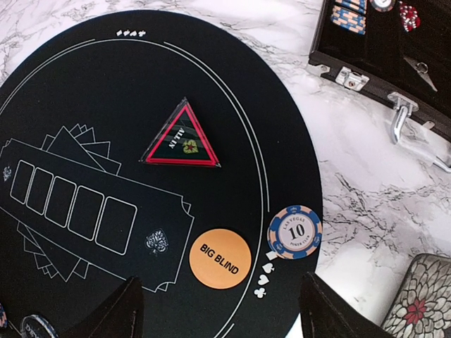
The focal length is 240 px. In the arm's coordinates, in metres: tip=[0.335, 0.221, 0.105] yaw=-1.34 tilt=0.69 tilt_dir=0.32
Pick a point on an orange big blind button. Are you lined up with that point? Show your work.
Orange big blind button: at (220, 255)
Going straight down, the gripper lands at: (230, 259)
Error right in the picture ~ -0.008 m
Error up in the picture ~ 0.004 m
Picture right, in the arm's axes = (cos(yaw), sin(yaw)) = (cos(-1.34), sin(-1.34)) = (0.229, -0.973)
Picture up, in the arm's axes = (-sin(yaw), cos(yaw)) = (0.973, 0.229)
Move = error right * picture right + error up * picture up = -0.008 * (0.229, -0.973) + 0.004 * (0.973, 0.229) = (0.002, 0.009) m
Target = tip + move = (0.335, 0.221) + (0.002, 0.009) = (0.337, 0.230) m
Length of the move = sqrt(0.002**2 + 0.009**2) = 0.009 m
Lined up (within 0.02 m)? 0.009 < 0.02, so yes
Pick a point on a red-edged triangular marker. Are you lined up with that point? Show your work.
Red-edged triangular marker: at (180, 144)
Going straight down, the gripper lands at: (230, 259)
Error right in the picture ~ -0.040 m
Error up in the picture ~ 0.095 m
Picture right, in the arm's axes = (cos(yaw), sin(yaw)) = (cos(-1.34), sin(-1.34)) = (0.229, -0.973)
Picture up, in the arm's axes = (-sin(yaw), cos(yaw)) = (0.973, 0.229)
Move = error right * picture right + error up * picture up = -0.040 * (0.229, -0.973) + 0.095 * (0.973, 0.229) = (0.083, 0.061) m
Target = tip + move = (0.335, 0.221) + (0.083, 0.061) = (0.418, 0.282) m
Length of the move = sqrt(0.083**2 + 0.061**2) = 0.103 m
Lined up (within 0.02 m)? 0.103 >= 0.02, so no
